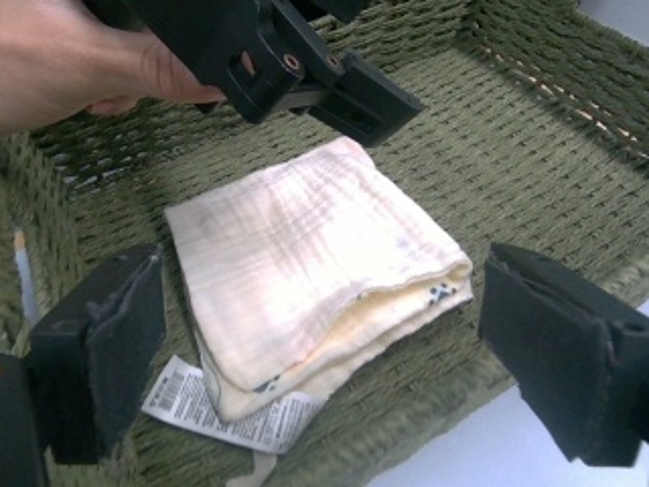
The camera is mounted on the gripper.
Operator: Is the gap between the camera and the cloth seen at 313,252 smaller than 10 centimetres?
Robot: No.
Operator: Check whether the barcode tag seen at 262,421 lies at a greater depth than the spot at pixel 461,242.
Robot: No.
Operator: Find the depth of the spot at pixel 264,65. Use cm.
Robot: Approximately 12.4 centimetres.
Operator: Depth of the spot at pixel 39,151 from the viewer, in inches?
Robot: Approximately 10.4 inches.
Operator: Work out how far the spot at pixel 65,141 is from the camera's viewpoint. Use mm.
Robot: Approximately 271 millimetres.
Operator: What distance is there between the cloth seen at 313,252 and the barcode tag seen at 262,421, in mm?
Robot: Approximately 90 millimetres.
